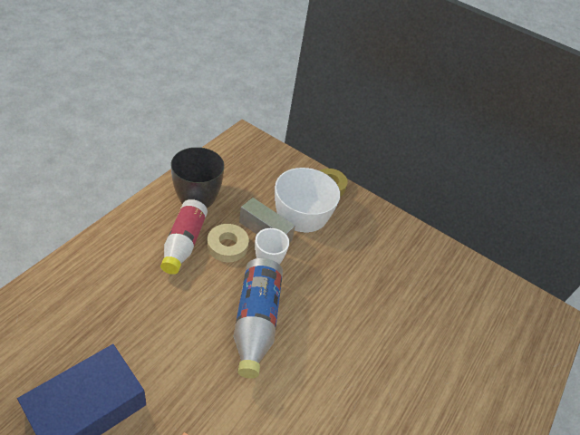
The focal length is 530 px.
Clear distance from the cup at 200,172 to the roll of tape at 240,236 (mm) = 53
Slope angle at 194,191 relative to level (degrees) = 86
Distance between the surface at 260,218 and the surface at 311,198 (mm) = 148
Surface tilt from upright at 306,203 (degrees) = 90
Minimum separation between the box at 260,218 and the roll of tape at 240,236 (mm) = 20
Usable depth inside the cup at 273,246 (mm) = 50
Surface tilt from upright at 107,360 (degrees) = 90
